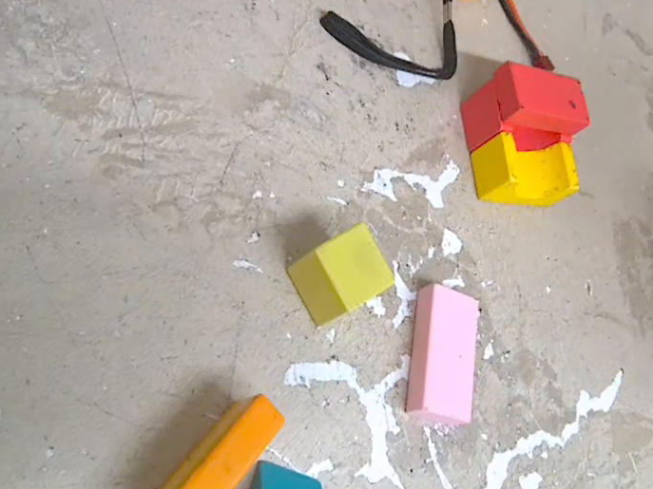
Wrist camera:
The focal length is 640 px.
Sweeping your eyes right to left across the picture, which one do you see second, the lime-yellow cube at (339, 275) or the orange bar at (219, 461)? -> the orange bar
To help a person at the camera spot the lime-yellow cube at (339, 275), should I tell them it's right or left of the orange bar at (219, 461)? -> right
